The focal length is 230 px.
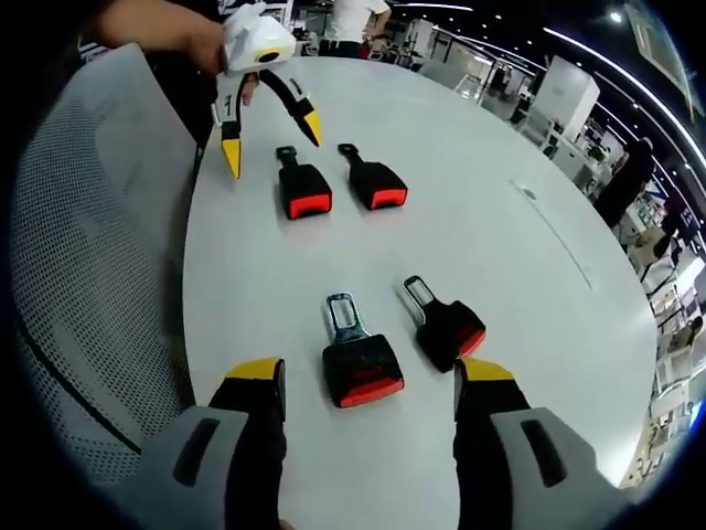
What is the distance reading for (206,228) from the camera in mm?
217

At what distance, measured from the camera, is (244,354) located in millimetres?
157

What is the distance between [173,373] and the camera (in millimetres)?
133

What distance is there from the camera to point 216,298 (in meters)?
0.177

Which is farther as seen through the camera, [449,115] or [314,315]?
[449,115]

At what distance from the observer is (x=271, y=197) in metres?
0.260

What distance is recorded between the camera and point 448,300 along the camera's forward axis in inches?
8.79

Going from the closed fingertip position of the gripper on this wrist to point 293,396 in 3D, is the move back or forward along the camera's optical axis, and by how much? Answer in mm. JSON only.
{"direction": "forward", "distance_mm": 22}

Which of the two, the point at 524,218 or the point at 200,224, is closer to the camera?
the point at 200,224

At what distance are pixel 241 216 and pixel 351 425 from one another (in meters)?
0.232

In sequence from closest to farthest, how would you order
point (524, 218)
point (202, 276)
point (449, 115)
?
1. point (202, 276)
2. point (524, 218)
3. point (449, 115)

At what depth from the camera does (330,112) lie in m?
0.431

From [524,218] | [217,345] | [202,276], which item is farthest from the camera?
[524,218]

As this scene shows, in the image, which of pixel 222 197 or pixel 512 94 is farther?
pixel 512 94

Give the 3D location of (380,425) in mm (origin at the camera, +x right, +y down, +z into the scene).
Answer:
(14, 121, 146)

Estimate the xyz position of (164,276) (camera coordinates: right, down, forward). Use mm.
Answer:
(-202, 12, 177)

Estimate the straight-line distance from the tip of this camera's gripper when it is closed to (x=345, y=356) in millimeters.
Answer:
31

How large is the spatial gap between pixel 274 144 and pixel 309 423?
1.243ft

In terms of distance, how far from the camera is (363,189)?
10.25 inches

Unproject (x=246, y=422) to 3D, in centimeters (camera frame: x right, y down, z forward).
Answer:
(-3.7, 5.1, 5.6)

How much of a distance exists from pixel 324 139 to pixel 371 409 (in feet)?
1.266

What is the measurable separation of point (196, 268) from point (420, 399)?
9.25 inches

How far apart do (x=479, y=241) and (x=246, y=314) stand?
28.9 cm

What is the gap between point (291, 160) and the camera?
11.48 inches

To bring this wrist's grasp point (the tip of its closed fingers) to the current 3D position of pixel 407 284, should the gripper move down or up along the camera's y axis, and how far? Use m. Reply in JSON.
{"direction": "up", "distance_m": 0.043}

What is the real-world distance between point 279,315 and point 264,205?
136 mm

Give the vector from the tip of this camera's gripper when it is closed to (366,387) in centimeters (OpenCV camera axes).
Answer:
(-0.1, 1.9, 1.4)
